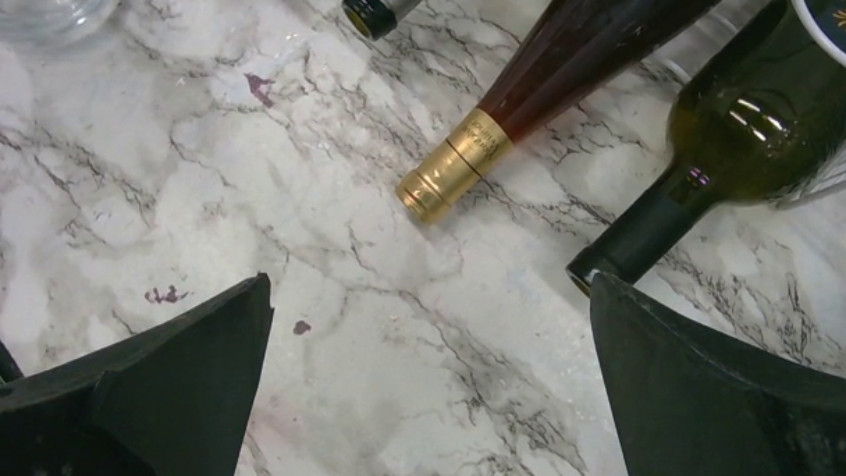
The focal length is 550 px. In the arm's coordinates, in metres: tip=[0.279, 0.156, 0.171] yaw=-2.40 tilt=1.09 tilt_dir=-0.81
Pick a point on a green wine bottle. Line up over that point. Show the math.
Green wine bottle: pixel (771, 109)
Spot straight below the gripper: (451, 315)
Gap right in the image: about 0.148 m
Gap up in the image: about 0.086 m
Image right, in the arm's axes = (cos(yaw), sin(yaw)) = (cos(-2.40), sin(-2.40)) = (-0.737, -0.675)
Image up, in the arm's axes = (-sin(yaw), cos(yaw)) = (0.675, -0.737)
Move = gap right * image right + gap up * image up = 0.148 * (-0.737, -0.675) + 0.086 * (0.675, -0.737) = (-0.051, -0.163) m
Goal = tip + move = (0.279, 0.156) + (-0.051, -0.163) = (0.228, -0.007) m
Distance to move = sqrt((-0.051)^2 + (-0.163)^2) = 0.171 m
Already lined up (within 0.02 m)? 0.171 >= 0.02, so no
